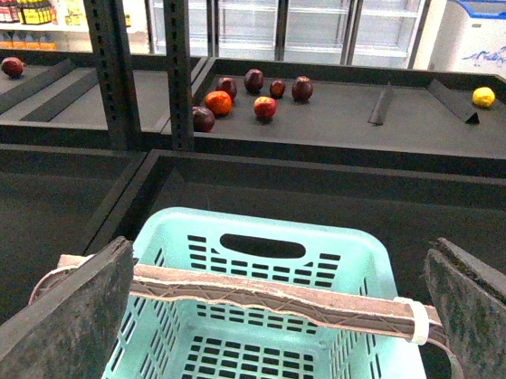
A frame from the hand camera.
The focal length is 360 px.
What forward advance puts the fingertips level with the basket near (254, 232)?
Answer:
about 28.9 centimetres
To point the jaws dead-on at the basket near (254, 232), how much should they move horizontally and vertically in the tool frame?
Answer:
right 0.4 centimetres and down 23.2 centimetres
